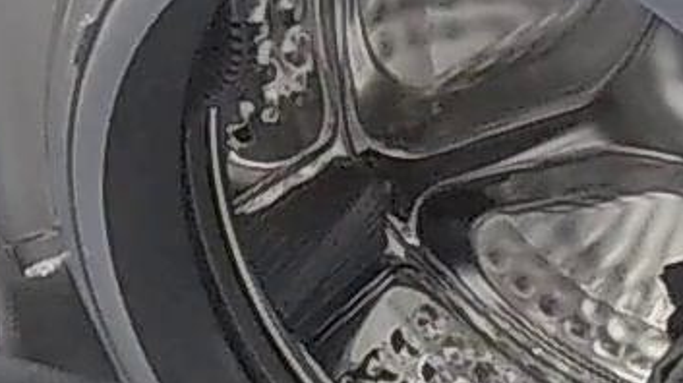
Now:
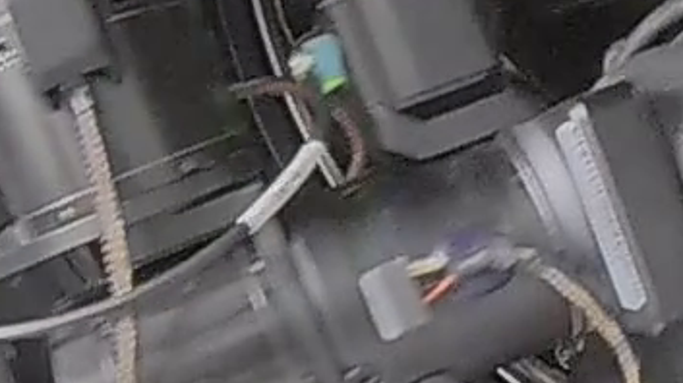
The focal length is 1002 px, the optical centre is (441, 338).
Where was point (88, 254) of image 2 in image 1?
moved
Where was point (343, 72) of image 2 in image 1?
moved
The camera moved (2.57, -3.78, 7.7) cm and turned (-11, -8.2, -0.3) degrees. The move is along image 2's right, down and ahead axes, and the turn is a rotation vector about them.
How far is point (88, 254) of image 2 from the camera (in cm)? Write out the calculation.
Same point in image 1: it moved, so can't triangulate
Estimated depth ≈ 20.4 cm
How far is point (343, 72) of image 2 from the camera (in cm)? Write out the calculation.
Same point in image 1: it moved, so can't triangulate
Estimated depth ≈ 21.7 cm
